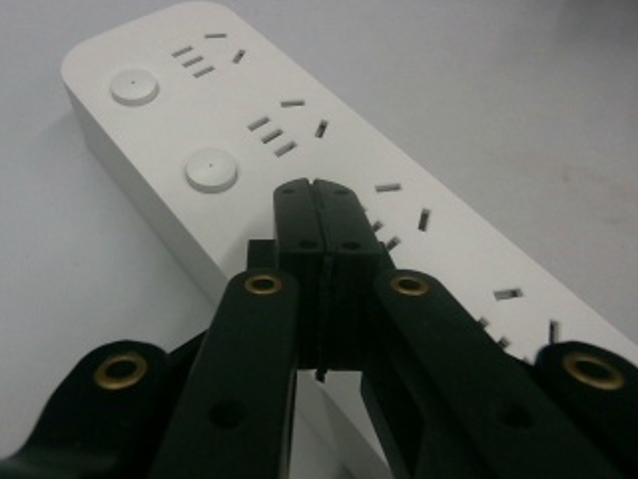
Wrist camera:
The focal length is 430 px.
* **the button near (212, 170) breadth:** 14 millimeters
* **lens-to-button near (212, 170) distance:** 121 millimeters
